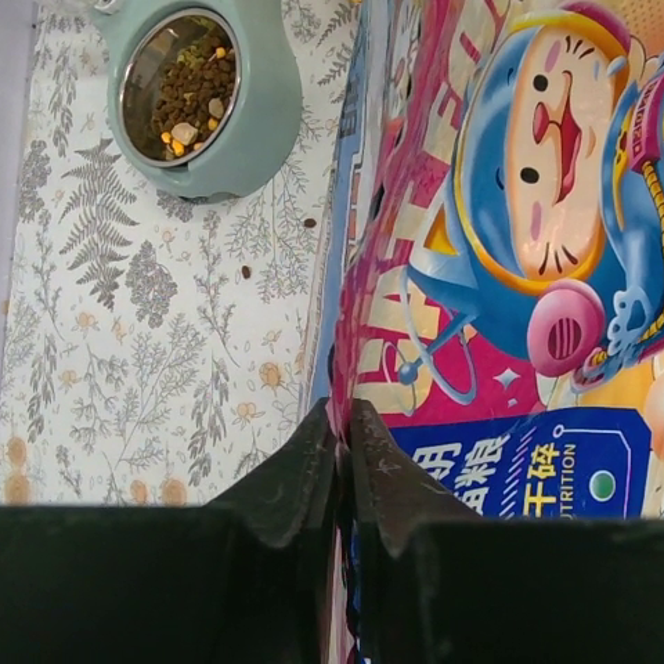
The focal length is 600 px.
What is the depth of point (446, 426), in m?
0.17
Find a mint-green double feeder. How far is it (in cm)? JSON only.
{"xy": [226, 162], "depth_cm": 43.4}
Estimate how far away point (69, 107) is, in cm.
56.0
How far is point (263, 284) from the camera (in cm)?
46.6
